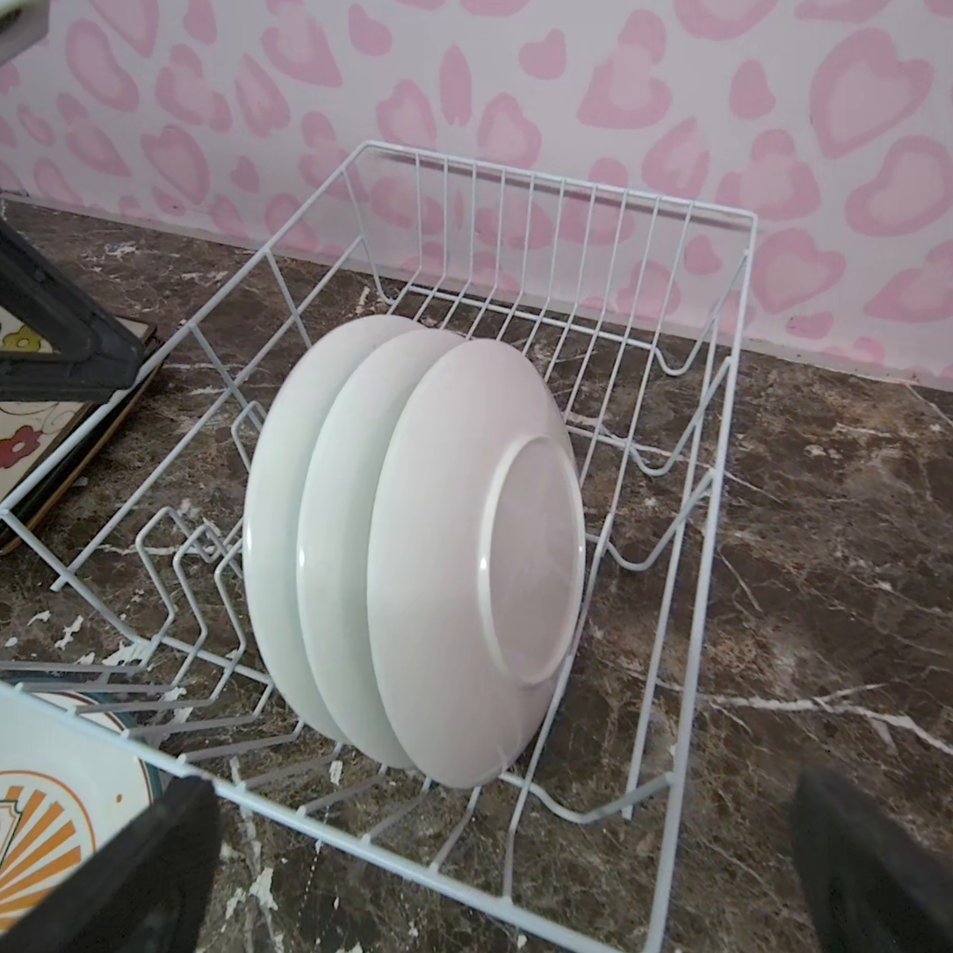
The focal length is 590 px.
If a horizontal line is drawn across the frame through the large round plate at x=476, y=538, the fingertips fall below it.
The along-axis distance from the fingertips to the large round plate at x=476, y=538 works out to 5 in.
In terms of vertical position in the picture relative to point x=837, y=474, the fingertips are further down.
